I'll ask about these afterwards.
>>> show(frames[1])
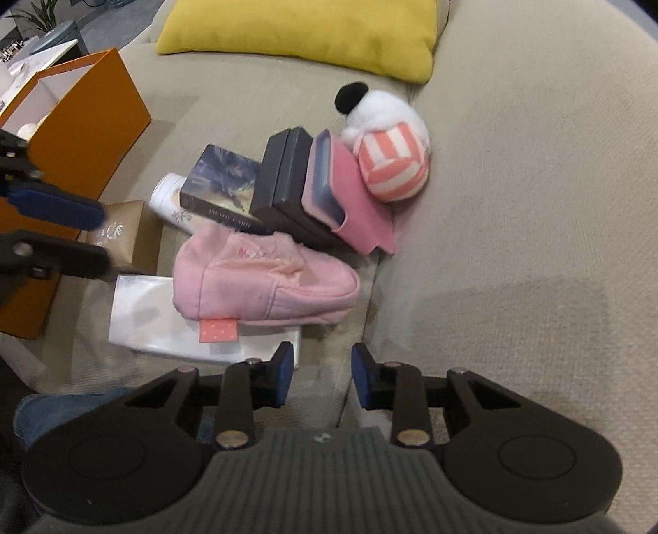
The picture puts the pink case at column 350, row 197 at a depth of 22.0 centimeters.
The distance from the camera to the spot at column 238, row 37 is 33.4 centimeters.
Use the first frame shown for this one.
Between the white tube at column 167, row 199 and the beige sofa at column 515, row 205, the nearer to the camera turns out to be the beige sofa.
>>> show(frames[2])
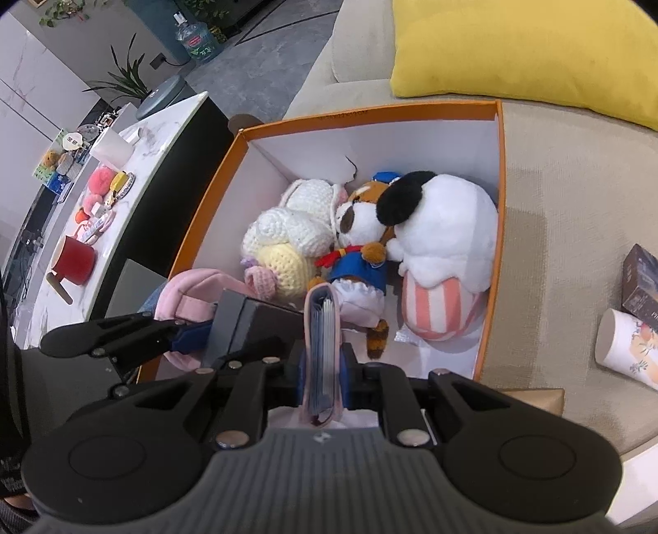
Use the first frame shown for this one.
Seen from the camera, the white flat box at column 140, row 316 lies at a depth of 20.7 centimeters.
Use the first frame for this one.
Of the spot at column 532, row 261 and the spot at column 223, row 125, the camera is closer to the spot at column 532, row 261.
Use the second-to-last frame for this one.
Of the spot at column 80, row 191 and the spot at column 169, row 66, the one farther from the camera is the spot at column 169, row 66.
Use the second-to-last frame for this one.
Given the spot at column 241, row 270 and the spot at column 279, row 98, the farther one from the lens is the spot at column 279, row 98.
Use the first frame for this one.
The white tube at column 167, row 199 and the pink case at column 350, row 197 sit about 15.6 centimeters from each other.
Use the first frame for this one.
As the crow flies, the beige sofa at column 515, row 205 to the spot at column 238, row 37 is 42.8 centimeters.
